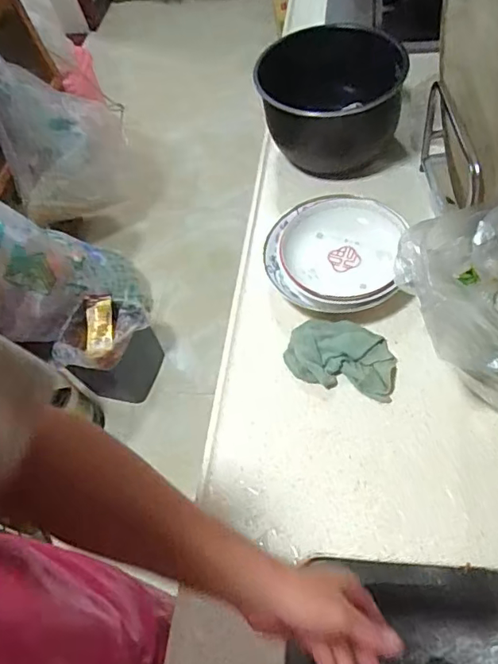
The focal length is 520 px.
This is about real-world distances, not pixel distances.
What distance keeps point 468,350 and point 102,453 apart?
0.359 m

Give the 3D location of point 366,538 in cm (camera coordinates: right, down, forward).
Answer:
(12.9, 22.5, 54.8)

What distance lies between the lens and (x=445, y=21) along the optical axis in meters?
0.716

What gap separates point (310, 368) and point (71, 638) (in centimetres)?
38.4

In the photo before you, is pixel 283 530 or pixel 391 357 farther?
pixel 391 357

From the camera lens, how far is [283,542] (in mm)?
562

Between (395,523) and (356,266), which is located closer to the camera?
(395,523)

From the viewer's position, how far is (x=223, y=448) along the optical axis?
2.083 feet

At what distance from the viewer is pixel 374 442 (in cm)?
60.1

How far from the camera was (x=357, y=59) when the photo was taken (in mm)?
841

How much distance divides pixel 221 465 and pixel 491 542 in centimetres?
31.3

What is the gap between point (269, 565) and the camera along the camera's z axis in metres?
0.435

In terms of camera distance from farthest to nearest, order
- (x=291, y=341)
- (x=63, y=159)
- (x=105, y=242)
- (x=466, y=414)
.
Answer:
(x=105, y=242) > (x=63, y=159) > (x=291, y=341) > (x=466, y=414)

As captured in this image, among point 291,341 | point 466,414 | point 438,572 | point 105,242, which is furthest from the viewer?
point 105,242

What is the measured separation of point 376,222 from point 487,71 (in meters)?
0.241

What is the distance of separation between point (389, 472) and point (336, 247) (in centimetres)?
33.3

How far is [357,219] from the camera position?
2.463 ft

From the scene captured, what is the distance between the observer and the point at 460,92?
2.206ft

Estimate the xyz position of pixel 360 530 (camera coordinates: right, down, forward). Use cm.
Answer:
(12.4, 22.0, 55.3)

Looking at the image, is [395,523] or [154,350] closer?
[395,523]

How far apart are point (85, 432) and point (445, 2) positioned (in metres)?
0.732

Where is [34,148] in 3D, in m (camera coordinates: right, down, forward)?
(-0.617, -0.533, 1.598)

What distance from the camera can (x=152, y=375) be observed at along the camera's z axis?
153.4cm
